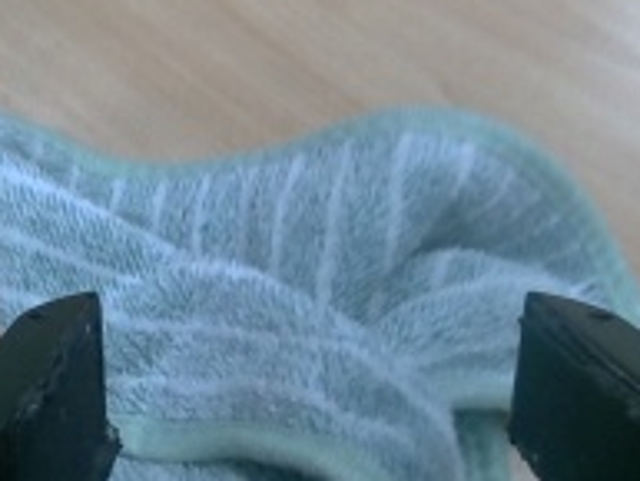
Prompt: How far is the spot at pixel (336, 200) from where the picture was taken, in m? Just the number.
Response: 0.176

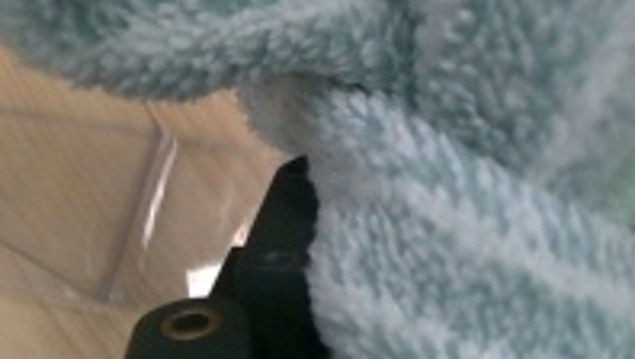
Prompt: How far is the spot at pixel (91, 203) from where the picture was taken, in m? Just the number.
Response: 0.185

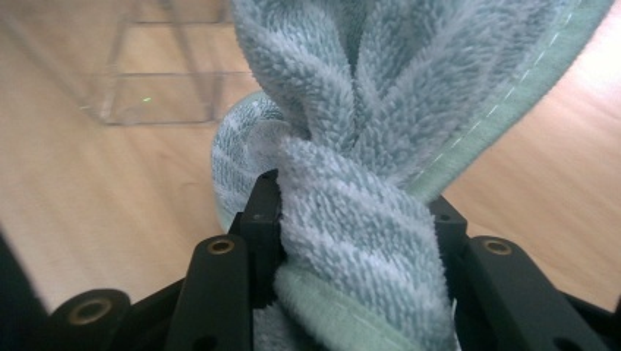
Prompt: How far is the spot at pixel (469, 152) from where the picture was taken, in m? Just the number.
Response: 0.072

